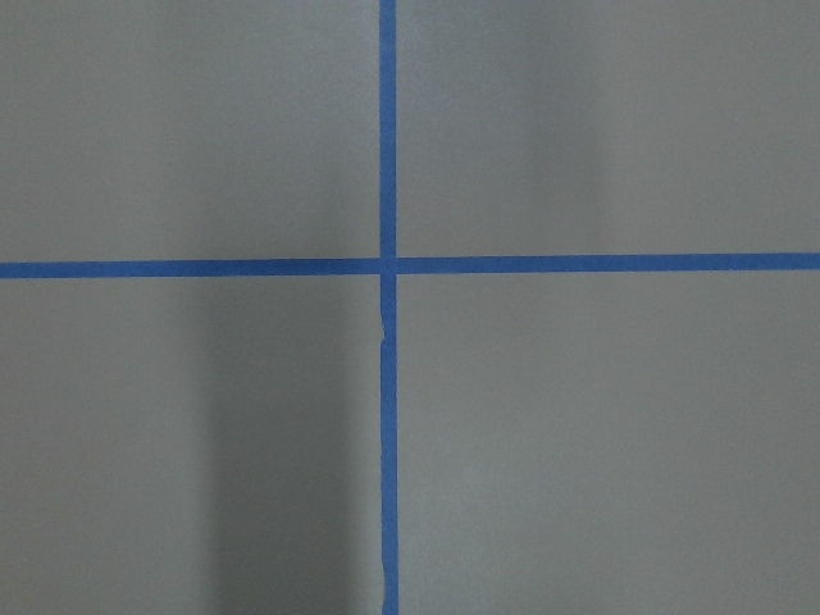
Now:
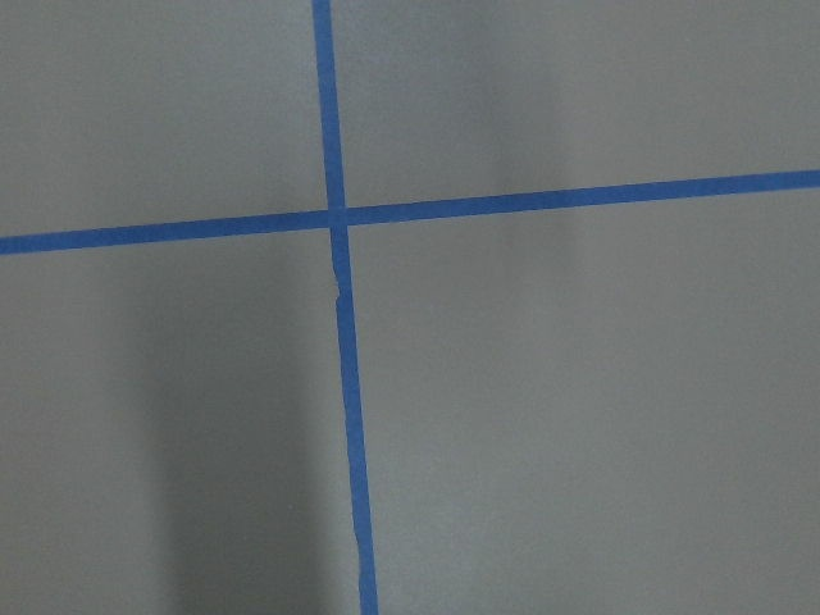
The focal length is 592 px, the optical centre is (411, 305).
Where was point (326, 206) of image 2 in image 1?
[378, 255]
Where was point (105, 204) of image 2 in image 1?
[177, 238]
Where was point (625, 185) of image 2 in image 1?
[664, 254]
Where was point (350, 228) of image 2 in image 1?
[398, 276]
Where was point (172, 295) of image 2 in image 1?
[231, 326]
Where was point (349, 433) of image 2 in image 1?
[383, 468]
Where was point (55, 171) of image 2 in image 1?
[134, 204]
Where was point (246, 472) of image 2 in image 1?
[286, 495]
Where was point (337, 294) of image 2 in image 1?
[382, 336]
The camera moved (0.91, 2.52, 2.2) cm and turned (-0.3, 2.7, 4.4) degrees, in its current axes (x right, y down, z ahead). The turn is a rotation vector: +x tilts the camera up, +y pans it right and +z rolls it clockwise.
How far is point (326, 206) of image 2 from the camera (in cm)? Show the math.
Match in image 1: (378, 255)
Lens distortion: small
Corrected for the turn = (378, 255) rotated by (0.3, -2.7, -4.4) degrees = (346, 255)
Parallax in y = 255 - 206 = 49 px
Pixels from centre = 255 - 305 = -50 px
Depth = (focal length * move down - pixels from centre * move ahead) / parallax = (592 * 2.52 - (-50) * 2.2) / 49 = (1491.84 - (-110)) / 49 = 1601.84 / 49 = 32.7 cm
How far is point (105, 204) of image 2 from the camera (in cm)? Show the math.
Match in image 1: (177, 238)
Lens distortion: small
Corrected for the turn = (177, 238) rotated by (0.3, -2.7, -4.4) degrees = (139, 253)
Parallax in y = 253 - 204 = 49 px
Pixels from centre = 253 - 305 = -52 px
Depth = (focal length * move down - pixels from centre * move ahead) / parallax = (592 * 2.52 - (-52) * 2.2) / 49 = (1491.84 - (-114.4)) / 49 = 1606.24 / 49 = 32.8 cm
